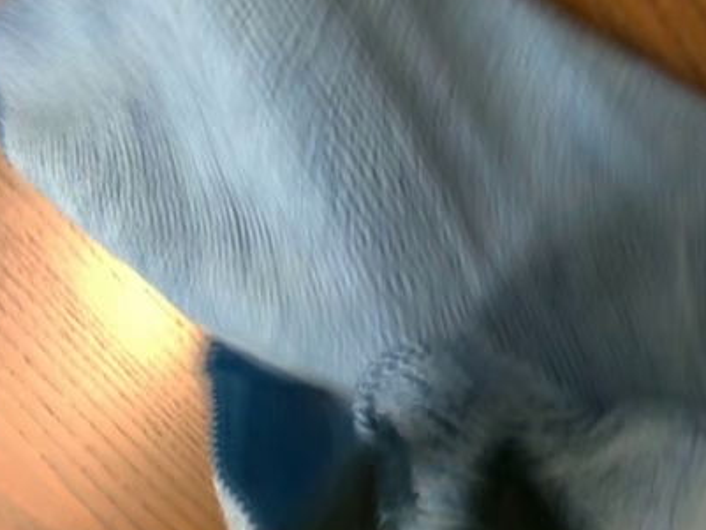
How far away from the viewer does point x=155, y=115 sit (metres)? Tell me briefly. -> About 0.170 meters from the camera.
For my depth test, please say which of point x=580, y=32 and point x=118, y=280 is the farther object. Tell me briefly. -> Point x=118, y=280, by depth.
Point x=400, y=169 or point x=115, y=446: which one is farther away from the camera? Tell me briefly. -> Point x=115, y=446, by depth.
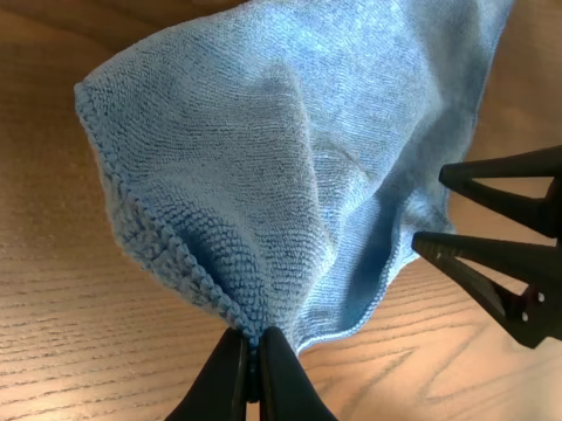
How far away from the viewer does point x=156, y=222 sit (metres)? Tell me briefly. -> About 0.106 meters from the camera.
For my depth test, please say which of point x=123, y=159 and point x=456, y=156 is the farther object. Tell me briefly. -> Point x=456, y=156, by depth.
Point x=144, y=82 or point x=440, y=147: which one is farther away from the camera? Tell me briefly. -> Point x=440, y=147, by depth.
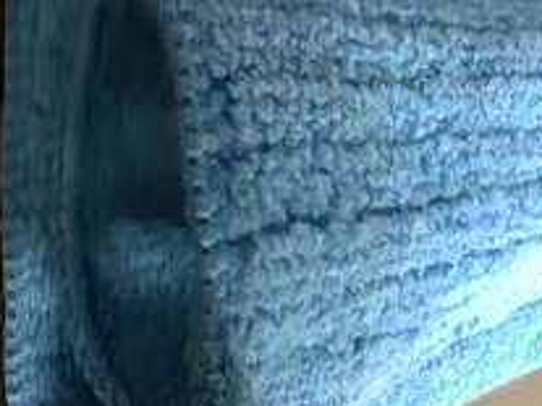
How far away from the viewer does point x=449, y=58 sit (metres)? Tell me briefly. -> About 0.135 meters from the camera.
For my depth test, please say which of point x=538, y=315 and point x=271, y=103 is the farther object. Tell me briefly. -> Point x=538, y=315, by depth.
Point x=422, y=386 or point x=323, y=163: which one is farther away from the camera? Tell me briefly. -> Point x=422, y=386, by depth.
